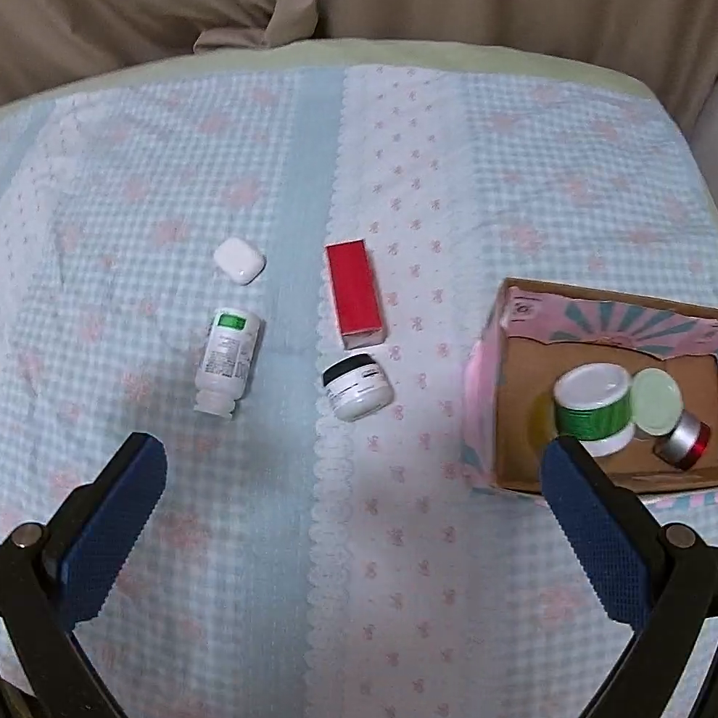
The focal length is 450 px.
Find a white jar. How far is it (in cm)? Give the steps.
Location: (358, 388)
Endpoints: (346, 357), (368, 414)
Span in pixels = √((368 − 346)² + (414 − 357)²) = 61 px
Physical span ≈ 5.6 cm
Distance = focal length × physical span / span in pixels = 450 × 5.6 / 61 = 41.3 cm
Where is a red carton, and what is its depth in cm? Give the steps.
Location: (350, 273)
Endpoints: (333, 299), (376, 289)
Span in pixels = √((376 − 333)² + (299 − 289)²) = 44 px
Physical span ≈ 4.4 cm
Distance = focal length × physical span / span in pixels = 450 × 4.4 / 44 = 45.0 cm
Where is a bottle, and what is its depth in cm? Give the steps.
Location: (222, 375)
Endpoints: (212, 414), (238, 310)
Span in pixels = √((238 − 212)² + (414 − 310)²) = 107 px
Physical span ≈ 10.6 cm
Distance = focal length × physical span / span in pixels = 450 × 10.6 / 107 = 44.6 cm
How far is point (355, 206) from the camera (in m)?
0.533
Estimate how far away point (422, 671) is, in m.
0.306
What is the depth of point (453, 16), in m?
0.661
